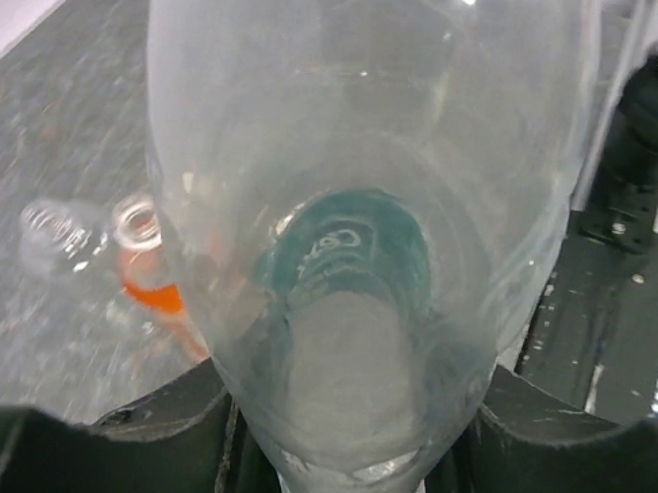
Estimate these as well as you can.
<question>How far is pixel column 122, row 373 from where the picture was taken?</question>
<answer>Approx. 479 millimetres</answer>
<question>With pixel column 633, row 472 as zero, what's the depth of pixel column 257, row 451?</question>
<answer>Approx. 59 millimetres</answer>
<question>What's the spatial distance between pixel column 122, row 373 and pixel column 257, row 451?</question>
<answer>Approx. 428 millimetres</answer>
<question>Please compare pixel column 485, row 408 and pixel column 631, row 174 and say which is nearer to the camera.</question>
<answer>Pixel column 485, row 408</answer>
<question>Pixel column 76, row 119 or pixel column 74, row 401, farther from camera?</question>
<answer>Pixel column 76, row 119</answer>
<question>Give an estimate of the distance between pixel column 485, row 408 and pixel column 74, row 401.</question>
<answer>Approx. 474 millimetres</answer>
